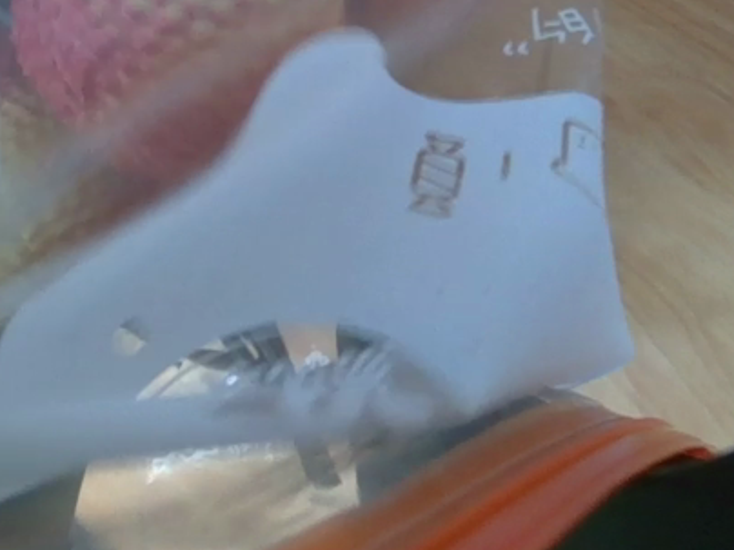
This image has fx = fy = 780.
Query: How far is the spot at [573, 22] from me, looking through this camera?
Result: Its depth is about 14.1 cm.
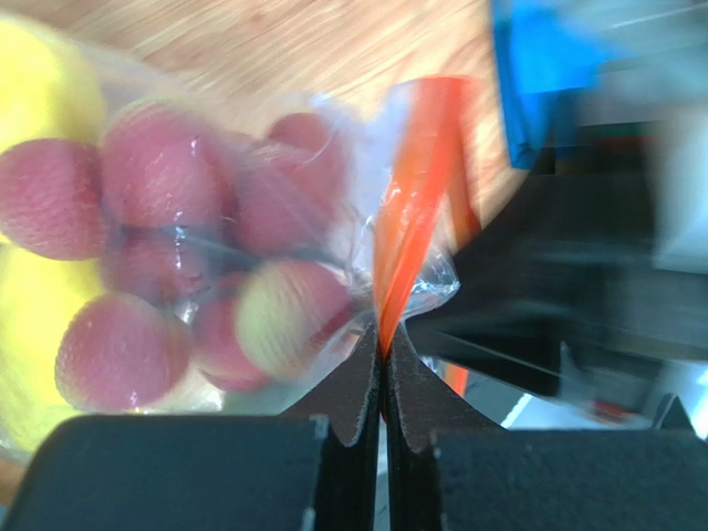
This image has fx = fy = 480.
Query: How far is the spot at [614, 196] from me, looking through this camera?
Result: Its depth is about 10.3 cm.
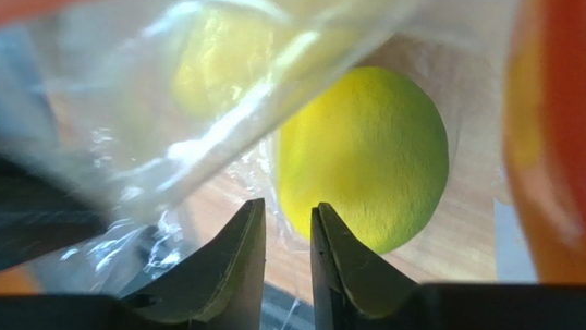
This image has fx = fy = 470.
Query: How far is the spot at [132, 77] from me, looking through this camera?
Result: Its depth is about 26.2 cm.
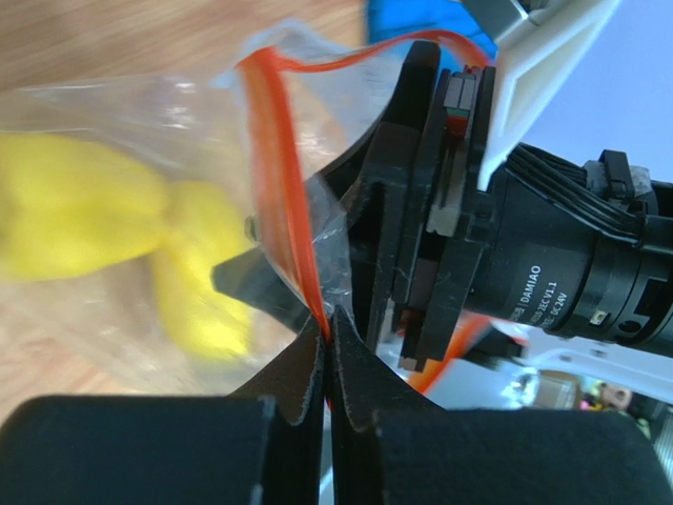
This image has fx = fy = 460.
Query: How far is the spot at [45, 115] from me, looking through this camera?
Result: Its depth is about 24.3 cm.
